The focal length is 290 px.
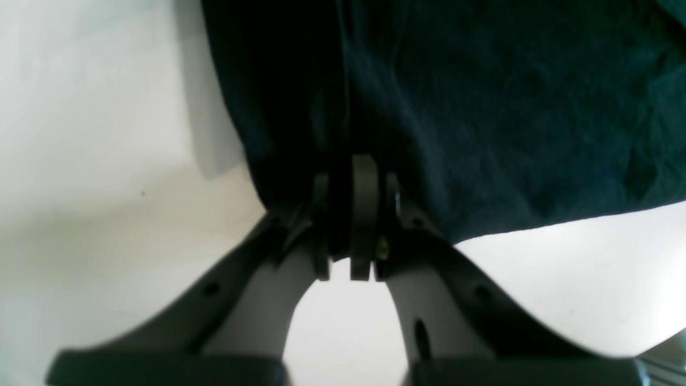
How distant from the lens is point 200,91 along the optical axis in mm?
103

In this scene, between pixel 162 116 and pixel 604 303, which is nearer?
pixel 162 116

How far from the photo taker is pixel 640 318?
0.169 meters

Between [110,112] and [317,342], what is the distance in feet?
0.369

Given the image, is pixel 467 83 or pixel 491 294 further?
pixel 467 83

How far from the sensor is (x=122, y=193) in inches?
3.91

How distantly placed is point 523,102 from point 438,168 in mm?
56

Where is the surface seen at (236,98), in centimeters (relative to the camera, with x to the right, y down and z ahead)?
(-3.9, -3.4, 10.2)

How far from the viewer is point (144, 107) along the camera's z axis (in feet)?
0.327

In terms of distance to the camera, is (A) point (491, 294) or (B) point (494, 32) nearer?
(A) point (491, 294)

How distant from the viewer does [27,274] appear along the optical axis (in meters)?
0.094

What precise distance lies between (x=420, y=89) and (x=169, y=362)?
0.399 feet

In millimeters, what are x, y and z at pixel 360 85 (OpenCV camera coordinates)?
(4, -42, 110)

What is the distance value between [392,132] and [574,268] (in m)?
0.127

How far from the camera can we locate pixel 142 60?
99 millimetres

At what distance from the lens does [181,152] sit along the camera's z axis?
103mm

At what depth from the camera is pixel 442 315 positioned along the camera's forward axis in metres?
0.064

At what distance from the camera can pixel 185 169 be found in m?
0.104

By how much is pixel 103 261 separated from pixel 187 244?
0.089ft

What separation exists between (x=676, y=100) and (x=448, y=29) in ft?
0.505

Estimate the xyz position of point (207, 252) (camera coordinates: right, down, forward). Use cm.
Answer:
(-5.2, 2.1, 10.6)

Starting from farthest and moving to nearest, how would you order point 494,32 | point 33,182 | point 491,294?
point 494,32, point 33,182, point 491,294

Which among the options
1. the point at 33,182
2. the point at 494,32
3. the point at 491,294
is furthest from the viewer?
the point at 494,32
